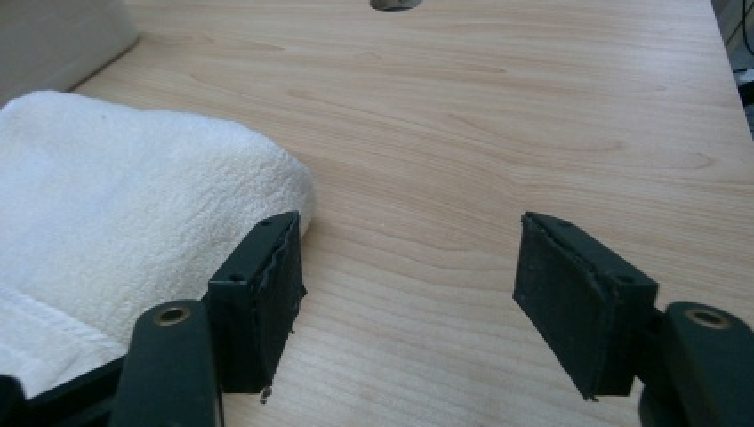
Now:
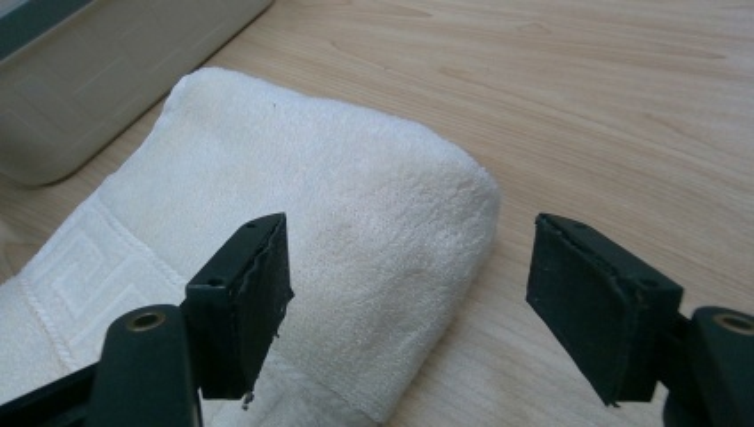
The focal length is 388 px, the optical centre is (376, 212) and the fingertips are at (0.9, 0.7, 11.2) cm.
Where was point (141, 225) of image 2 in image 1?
out of view
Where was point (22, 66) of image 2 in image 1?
out of view
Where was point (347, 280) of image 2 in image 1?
[150, 248]
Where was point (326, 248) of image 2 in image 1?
[133, 224]
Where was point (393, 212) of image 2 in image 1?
[199, 190]
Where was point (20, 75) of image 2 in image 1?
out of view
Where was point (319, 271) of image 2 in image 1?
[124, 243]
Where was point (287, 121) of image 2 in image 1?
[114, 129]
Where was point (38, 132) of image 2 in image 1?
out of view
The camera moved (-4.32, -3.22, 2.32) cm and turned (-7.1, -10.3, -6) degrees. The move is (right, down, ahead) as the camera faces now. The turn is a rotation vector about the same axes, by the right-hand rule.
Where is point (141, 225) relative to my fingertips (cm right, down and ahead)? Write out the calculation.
In image 1: out of view, so can't triangulate
Estimated depth ≈ 16.1 cm
Right of the camera = (x - centre x) · depth / focal length = (141 - 376) · 16.1 / 388 = -9.8 cm
Down from the camera = (y - centre y) · depth / focal length = (225 - 212) · 16.1 / 388 = 0.5 cm
From the fingertips = (right, down, depth) - fingertips = (-9.8, 0.5, 16.1) - (0.9, 0.7, 11.2) = (-10.7, -0.2, 4.9) cm
Between the fingers? no
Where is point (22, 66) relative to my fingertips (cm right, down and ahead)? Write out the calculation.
In image 1: out of view, so can't triangulate
Estimated depth ≈ 20.4 cm
Right of the camera ≈ -18.8 cm
Down from the camera ≈ -7.8 cm
From the fingertips = (right, down, depth) - fingertips = (-18.8, -7.8, 20.4) - (0.9, 0.7, 11.2) = (-19.7, -8.5, 9.2) cm
Between the fingers? no
